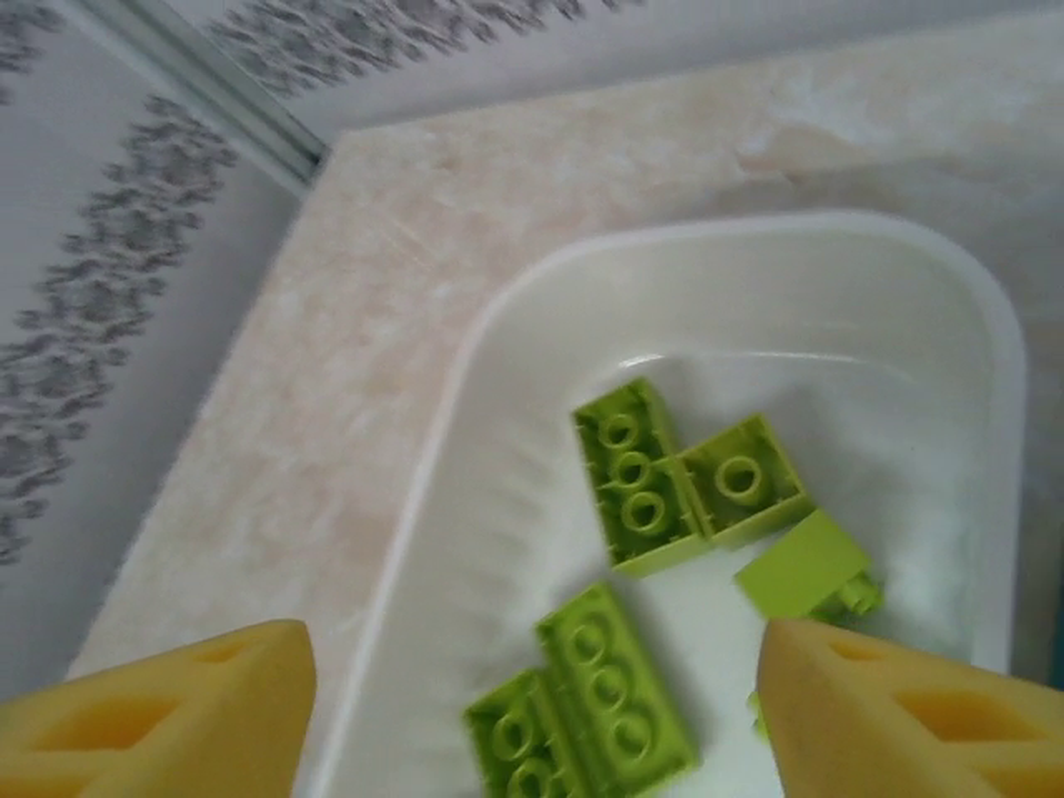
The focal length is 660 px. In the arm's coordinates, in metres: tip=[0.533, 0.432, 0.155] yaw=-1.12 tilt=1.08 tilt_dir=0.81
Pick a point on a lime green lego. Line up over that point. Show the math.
Lime green lego: pixel (637, 743)
Going straight down, the gripper lands at: (786, 717)
Gap right in the image ≈ -0.044 m
Gap up in the image ≈ -0.005 m
Image right, in the arm's axes = (cos(yaw), sin(yaw)) = (cos(-1.12), sin(-1.12)) = (0.436, -0.900)
Image up, in the arm's axes = (-sin(yaw), cos(yaw)) = (0.900, 0.436)
Move = gap right × image right + gap up × image up = -0.044 × (0.436, -0.900) + (-0.005) × (0.900, 0.436) = (-0.024, 0.037) m
Target = tip + move = (0.533, 0.432) + (-0.024, 0.037) = (0.509, 0.469) m
Distance to move = √((-0.024)² + 0.037²) = 0.044 m
Lined up to begin with (within 0.02 m)? 0.044 ≥ 0.02, so no
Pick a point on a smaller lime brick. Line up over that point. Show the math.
Smaller lime brick: pixel (810, 574)
Going straight down, the gripper lands at: (786, 717)
Gap right in the image ≈ 0.021 m
Gap up in the image ≈ 0.031 m
Image right, in the arm's axes = (cos(yaw), sin(yaw)) = (cos(-1.12), sin(-1.12)) = (0.436, -0.900)
Image up, in the arm's axes = (-sin(yaw), cos(yaw)) = (0.900, 0.436)
Move = gap right × image right + gap up × image up = 0.021 × (0.436, -0.900) + 0.031 × (0.900, 0.436) = (0.037, -0.005) m
Target = tip + move = (0.533, 0.432) + (0.037, -0.005) = (0.570, 0.427) m
Distance to move = √(0.037² + (-0.005)²) = 0.037 m
Lined up to begin with (within 0.02 m)? 0.037 ≥ 0.02, so no
